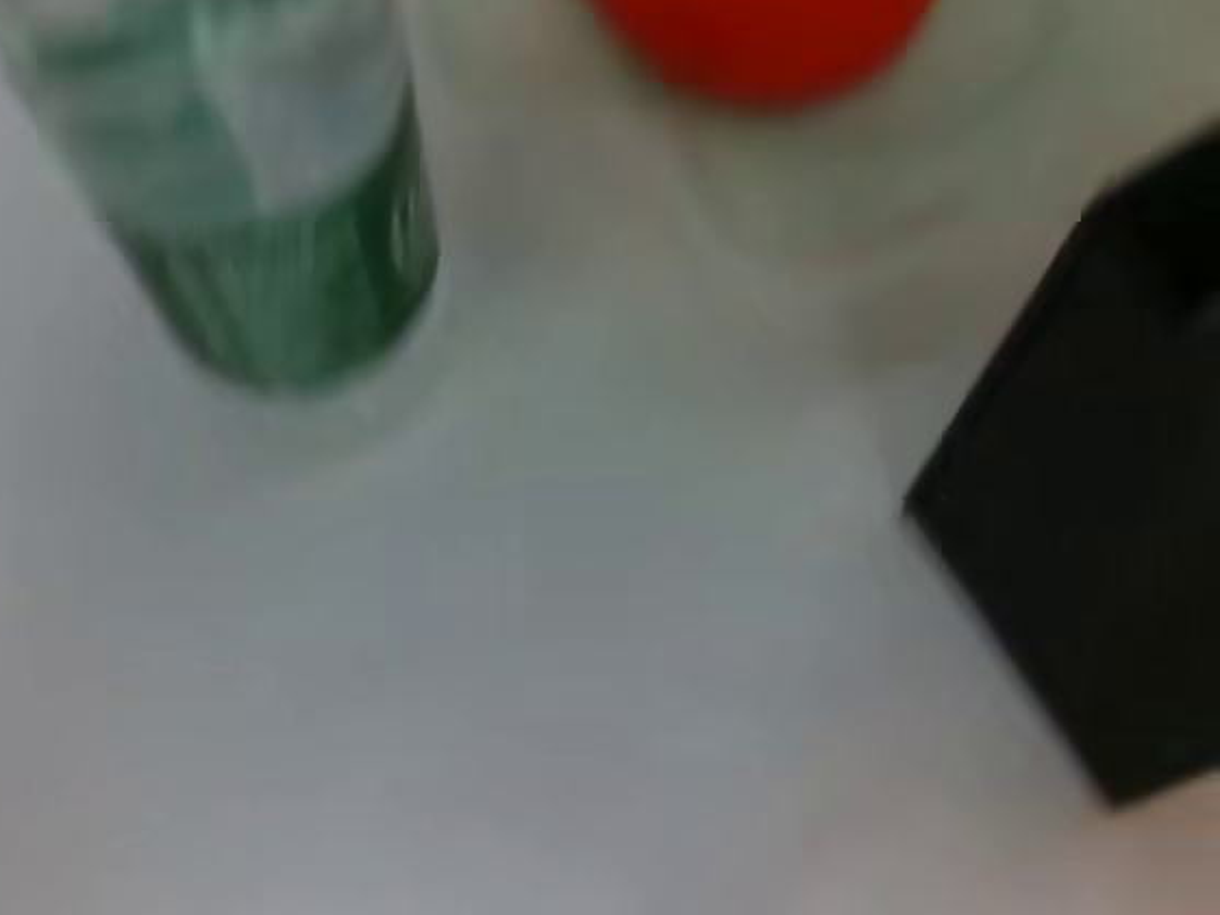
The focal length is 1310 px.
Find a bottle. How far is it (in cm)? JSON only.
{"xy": [216, 85], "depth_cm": 19.4}
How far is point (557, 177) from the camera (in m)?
0.318
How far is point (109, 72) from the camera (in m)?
0.189
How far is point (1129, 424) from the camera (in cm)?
18.6
